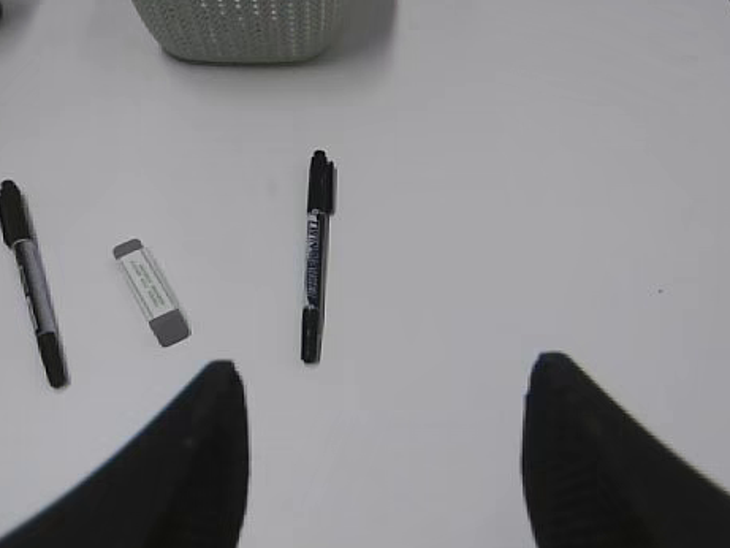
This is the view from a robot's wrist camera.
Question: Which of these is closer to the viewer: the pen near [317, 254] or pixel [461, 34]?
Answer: The pen near [317, 254] is closer.

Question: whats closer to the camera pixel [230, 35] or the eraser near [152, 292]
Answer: The eraser near [152, 292] is the nearer one.

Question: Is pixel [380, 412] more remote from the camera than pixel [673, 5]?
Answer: no

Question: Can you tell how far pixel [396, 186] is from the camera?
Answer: It's roughly 44.9 centimeters from the lens.

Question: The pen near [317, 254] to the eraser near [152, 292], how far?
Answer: Close to 8.5 centimeters.

